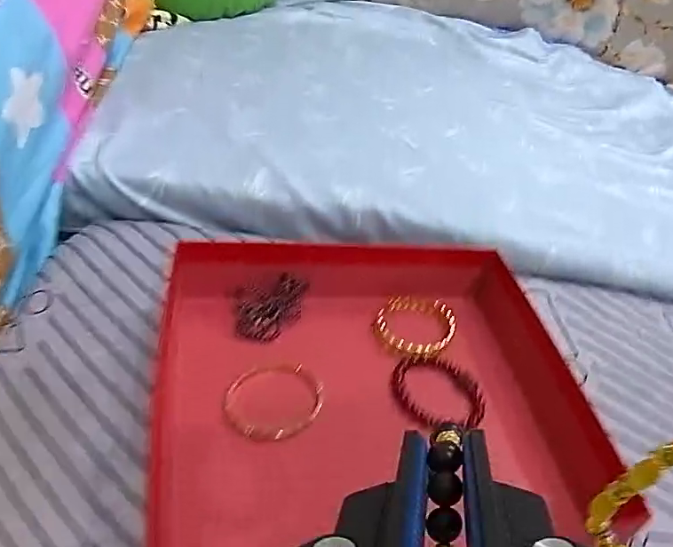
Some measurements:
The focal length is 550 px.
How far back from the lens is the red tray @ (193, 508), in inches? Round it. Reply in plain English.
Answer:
In camera coordinates, the red tray @ (193, 508) has a depth of 10 in.
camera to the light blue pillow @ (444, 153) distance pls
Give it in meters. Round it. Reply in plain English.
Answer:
The distance from the camera to the light blue pillow @ (444, 153) is 0.56 m.
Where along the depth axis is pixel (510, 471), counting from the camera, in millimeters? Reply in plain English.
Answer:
From where the picture was taken, pixel (510, 471) is about 300 mm away.
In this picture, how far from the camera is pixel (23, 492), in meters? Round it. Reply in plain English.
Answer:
Seen from the camera, pixel (23, 492) lies at a depth of 0.25 m.
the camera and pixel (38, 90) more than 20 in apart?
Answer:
No
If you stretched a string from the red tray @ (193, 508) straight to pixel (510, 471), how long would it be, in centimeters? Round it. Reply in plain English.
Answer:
Pixel (510, 471) lies at a distance from the red tray @ (193, 508) of about 19 cm.
